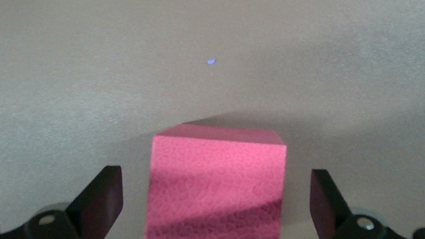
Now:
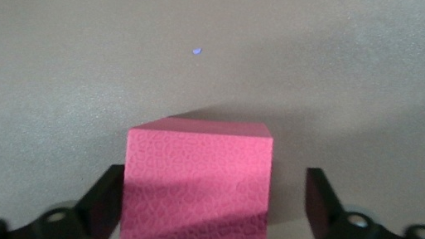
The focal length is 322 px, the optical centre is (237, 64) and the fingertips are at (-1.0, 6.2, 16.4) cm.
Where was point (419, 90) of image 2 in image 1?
[420, 100]
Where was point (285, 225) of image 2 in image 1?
[295, 226]
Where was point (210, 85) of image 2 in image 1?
[223, 93]
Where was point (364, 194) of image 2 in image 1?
[369, 198]
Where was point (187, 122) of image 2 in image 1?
[204, 129]
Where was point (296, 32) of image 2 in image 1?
[304, 45]
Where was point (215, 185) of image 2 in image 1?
[233, 189]
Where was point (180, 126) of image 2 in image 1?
[199, 133]
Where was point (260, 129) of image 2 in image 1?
[273, 136]
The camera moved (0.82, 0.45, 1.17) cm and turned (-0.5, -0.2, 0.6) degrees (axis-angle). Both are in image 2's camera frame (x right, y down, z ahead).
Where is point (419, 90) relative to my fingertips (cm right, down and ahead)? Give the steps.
Same point in image 1: (420, 100)
Lens distortion: small
Corrected for the turn = (420, 100) rotated by (0.5, 0.2, -0.6) degrees = (422, 95)
Disparity in y = 95 - 90 = 5 px, too small to triangulate
Depth: about 18.8 cm
Right of the camera: about 10.8 cm
Down from the camera: about 1.5 cm
From the fingertips = (right, down, depth) - fingertips = (10.8, 1.5, 18.8) - (-1.0, 6.2, 16.4) = (11.8, -4.7, 2.4) cm
Between the fingers? no
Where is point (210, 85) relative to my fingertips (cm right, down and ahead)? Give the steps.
Same point in image 1: (223, 93)
Lens distortion: small
Corrected for the turn = (223, 93) rotated by (0.5, 0.2, -0.6) degrees = (224, 90)
Disparity in x = 224 - 210 = 14 px
Pixels from centre = 224 - 237 = -13 px
Depth = (focal length * move right - pixels from centre * move ahead) / disparity = (322 * 0.82 - (-13) * 1.17) / 14 = (264.04 - (-15.21)) / 14 = 279.25 / 14 = 19.9 cm
Right of the camera = (x - centre x) * depth / focal length = (210 - 237) * 19.9 / 322 = -1.7 cm
Down from the camera = (y - centre y) * depth / focal length = (85 - 64) * 19.9 / 322 = 1.3 cm
From the fingertips = (right, down, depth) - fingertips = (-1.7, 1.3, 19.9) - (-1.0, 6.2, 16.4) = (-0.7, -4.9, 3.5) cm
Between the fingers? no
